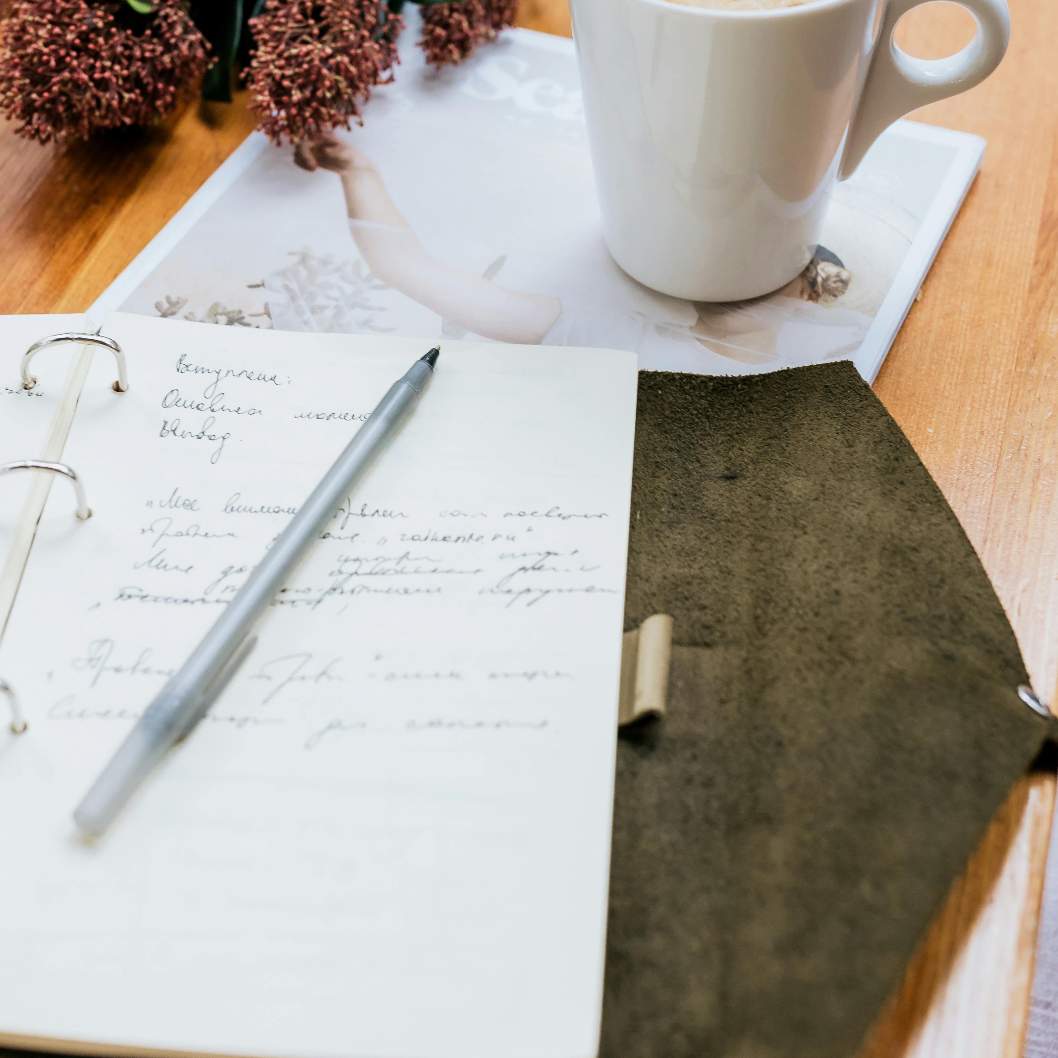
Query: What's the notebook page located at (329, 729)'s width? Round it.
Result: Just about 0.14m.
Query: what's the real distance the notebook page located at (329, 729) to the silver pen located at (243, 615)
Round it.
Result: It's about 0.03m.
